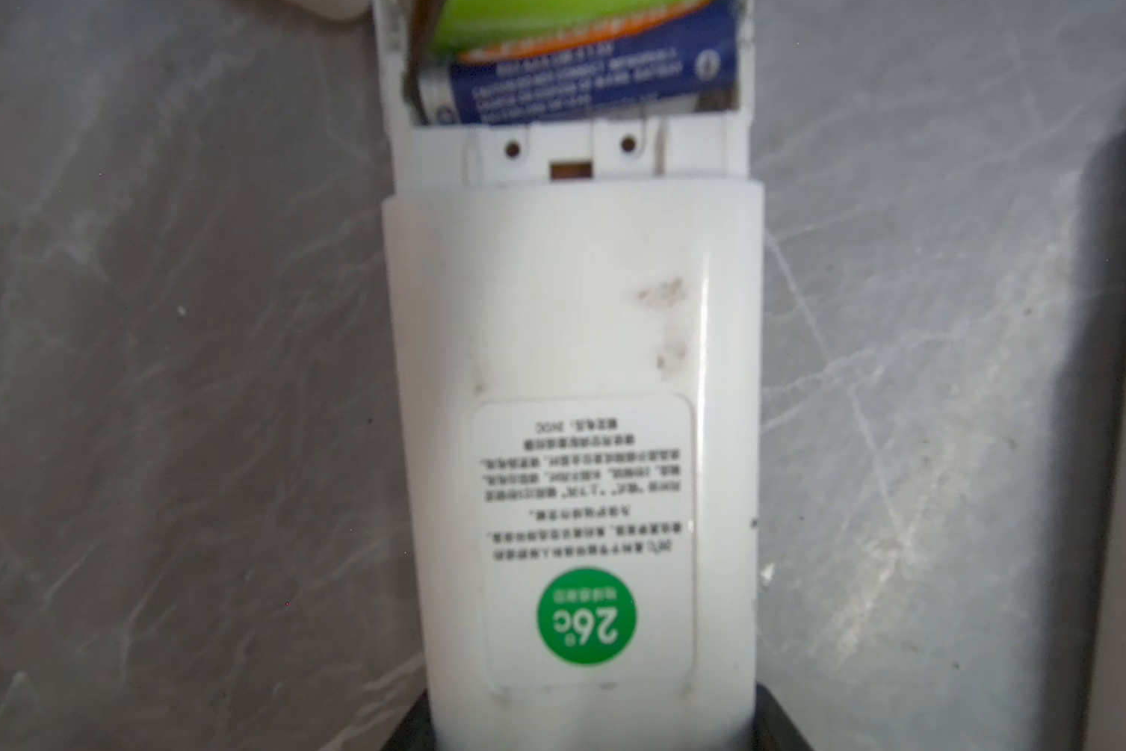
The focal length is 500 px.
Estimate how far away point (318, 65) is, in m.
0.087
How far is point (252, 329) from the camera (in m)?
0.098
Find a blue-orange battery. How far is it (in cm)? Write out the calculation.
Location: (660, 52)
Edge pixels: (421, 102), (736, 37)
Apparent size = √((736 − 421)² + (102 − 37)²) = 322 px
Actual size ≈ 4.3 cm
Distance from the camera = focal length × actual size / apparent size = 500 × 4.3 / 322 = 6.7 cm
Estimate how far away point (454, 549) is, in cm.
7.3
